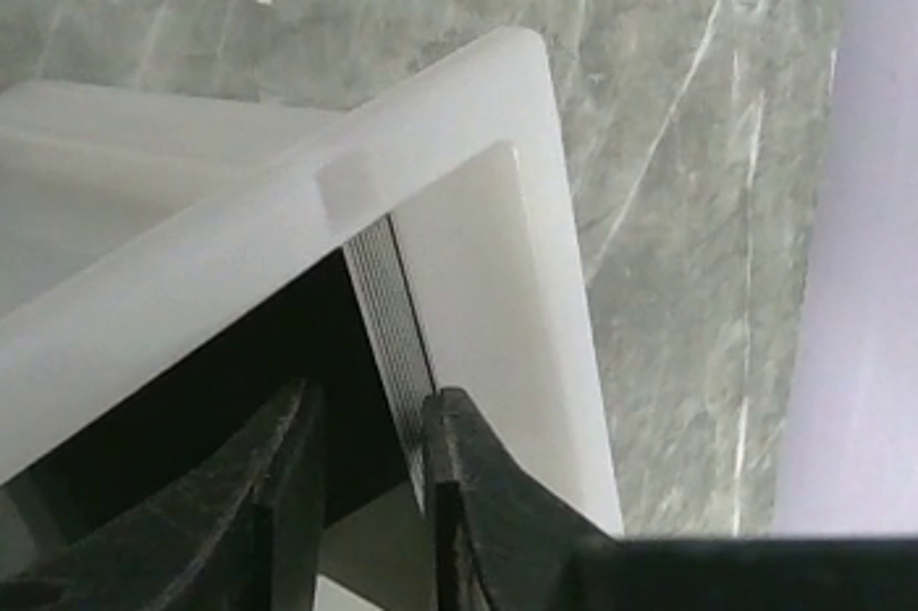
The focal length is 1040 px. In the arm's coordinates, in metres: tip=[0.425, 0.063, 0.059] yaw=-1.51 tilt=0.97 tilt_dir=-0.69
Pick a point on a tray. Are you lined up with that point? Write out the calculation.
Tray: pixel (460, 156)
Going straight down, the gripper lands at: (391, 395)
Gap right in the picture ≈ -0.011 m, after correcting for the viewing angle (in raw pixels, the point is right of the landing spot)
Gap up in the picture ≈ 0.037 m
Picture right, in the arm's axes = (cos(yaw), sin(yaw)) = (cos(-1.51), sin(-1.51)) = (0.061, -0.998)
Picture up, in the arm's axes = (-sin(yaw), cos(yaw)) = (0.998, 0.061)
Move = gap right × picture right + gap up × picture up = -0.011 × (0.061, -0.998) + 0.037 × (0.998, 0.061) = (0.036, 0.013) m
Goal = tip + move = (0.425, 0.063) + (0.036, 0.013) = (0.461, 0.076) m
Length of the move = √(0.036² + 0.013²) = 0.038 m
Lined up (within 0.02 m)? 0.038 ≥ 0.02, so no
